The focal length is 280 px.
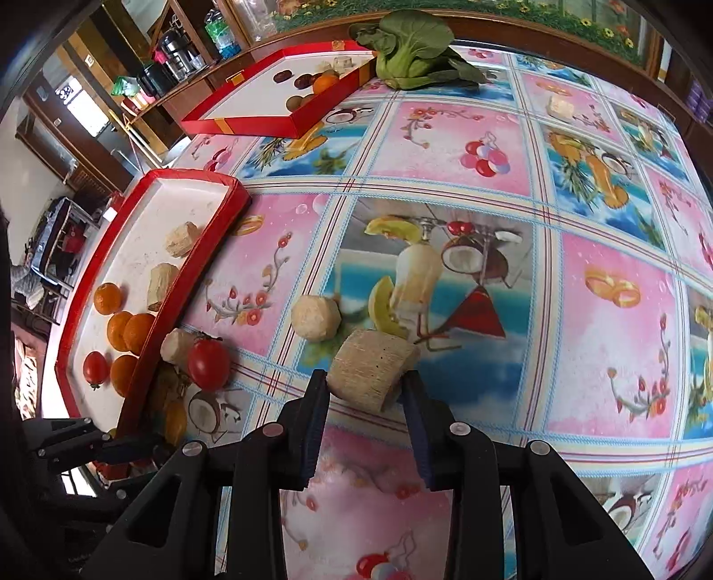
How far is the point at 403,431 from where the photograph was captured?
0.130 m

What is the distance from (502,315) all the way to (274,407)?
0.141 m

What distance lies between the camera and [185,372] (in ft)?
0.564

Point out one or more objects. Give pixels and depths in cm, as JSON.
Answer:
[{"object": "pale sugarcane chunk", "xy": [372, 370], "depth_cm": 10.7}]

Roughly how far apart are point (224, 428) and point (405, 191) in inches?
8.03

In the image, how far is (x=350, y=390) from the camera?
10.7 centimetres

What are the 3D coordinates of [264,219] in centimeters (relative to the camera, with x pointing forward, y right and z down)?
(20.4, -8.0, -7.1)

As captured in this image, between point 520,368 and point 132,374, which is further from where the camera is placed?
point 132,374

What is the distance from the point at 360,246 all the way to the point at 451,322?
74mm

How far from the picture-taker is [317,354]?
155mm

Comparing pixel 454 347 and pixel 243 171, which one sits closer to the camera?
pixel 454 347

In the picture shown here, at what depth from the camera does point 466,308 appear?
14.6 centimetres

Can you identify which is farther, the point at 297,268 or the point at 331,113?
the point at 331,113

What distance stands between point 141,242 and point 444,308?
1.049ft

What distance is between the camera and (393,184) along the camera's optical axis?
0.187 metres

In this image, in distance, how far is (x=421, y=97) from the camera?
229mm

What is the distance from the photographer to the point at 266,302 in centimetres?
17.6

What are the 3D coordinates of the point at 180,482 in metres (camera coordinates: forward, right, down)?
(0.051, -0.050, 0.048)
